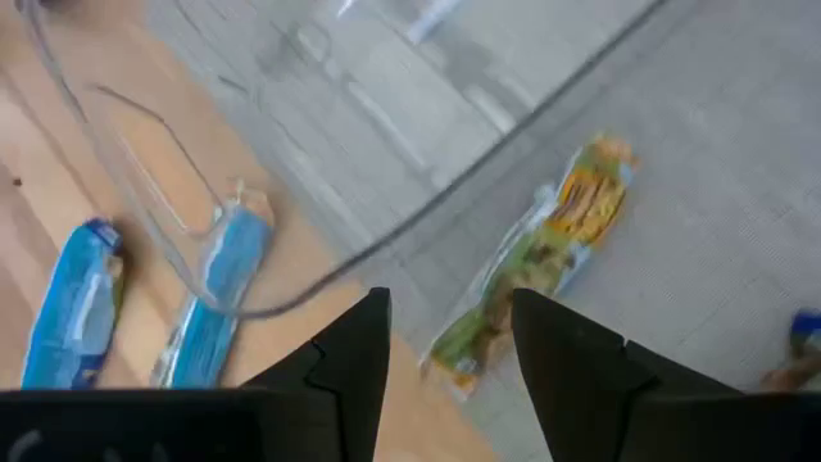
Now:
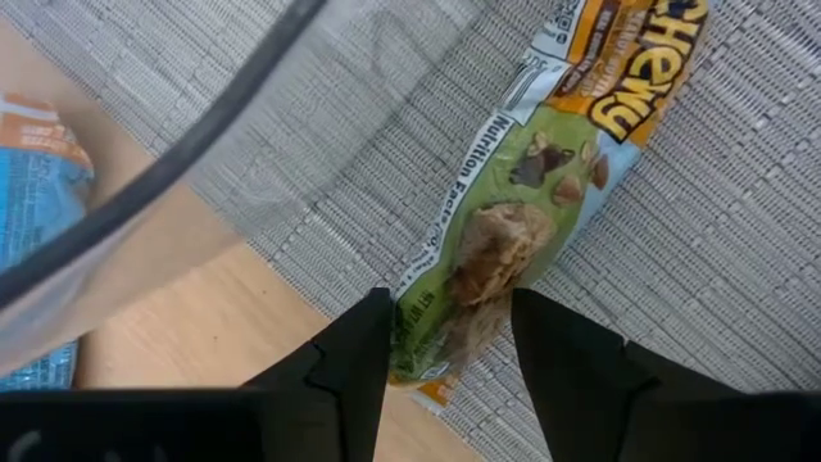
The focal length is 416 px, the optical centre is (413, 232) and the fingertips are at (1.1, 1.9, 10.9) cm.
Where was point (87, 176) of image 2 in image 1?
[270, 230]
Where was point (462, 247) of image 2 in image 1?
[496, 294]
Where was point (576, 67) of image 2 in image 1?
[562, 206]
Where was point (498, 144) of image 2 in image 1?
[518, 240]
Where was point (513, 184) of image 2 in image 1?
[525, 262]
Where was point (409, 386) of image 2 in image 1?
[445, 376]
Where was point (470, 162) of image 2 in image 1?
[502, 248]
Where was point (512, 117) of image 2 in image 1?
[526, 227]
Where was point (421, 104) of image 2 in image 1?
[474, 213]
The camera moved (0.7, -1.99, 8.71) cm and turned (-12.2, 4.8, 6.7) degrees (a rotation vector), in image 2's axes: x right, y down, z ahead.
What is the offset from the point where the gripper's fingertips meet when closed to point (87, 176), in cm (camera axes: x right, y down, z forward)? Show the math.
In image 1: (270, 230)
Lens distortion: small
With the camera's turn undone = (270, 230) rotated by (12.2, -4.8, -6.7) degrees = (222, 159)
Shift in x = 222 - 87 = 135 px
Pixels from centre = 222 - 413 = -191 px
Depth = (focal length * move right - pixels from centre * move ahead) / shift = (416 * 0.7 - (-191) * 8.71) / 135 = (291.2 - (-1663.61)) / 135 = 1954.81 / 135 = 14.5 cm
Right of the camera = (x - centre x) * depth / focal length = (87 - 413) * 14.5 / 416 = -11.4 cm
Down from the camera = (y - centre y) * depth / focal length = (176 - 232) * 14.5 / 416 = -2.0 cm
From the fingertips = (right, down, depth) - fingertips = (-11.4, -2.0, 14.5) - (1.1, 1.9, 10.9) = (-12.5, -3.9, 3.6) cm
If I closed now, would that point be between the fingertips? no
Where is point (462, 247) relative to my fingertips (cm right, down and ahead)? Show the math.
In image 1: (496, 294)
Lens distortion: small
With the camera's turn undone = (496, 294) rotated by (12.2, -4.8, -6.7) degrees = (461, 197)
Shift in y = 197 - 247 = -50 px
Pixels from centre = 197 - 232 = -35 px
Depth = (focal length * move down - pixels from centre * move ahead) / shift = (416 * (-1.99) - (-35) * 8.71) / (-50) = (-827.84 - (-304.85)) / (-50) = -522.99 / (-50) = 10.5 cm
Right of the camera = (x - centre x) * depth / focal length = (462 - 413) * 10.5 / 416 = 1.2 cm
Down from the camera = (y - centre y) * depth / focal length = (247 - 232) * 10.5 / 416 = 0.4 cm
From the fingertips = (right, down, depth) - fingertips = (1.2, 0.4, 10.5) - (1.1, 1.9, 10.9) = (0.1, -1.5, -0.4) cm
If I closed now, would that point be between the fingertips? maybe
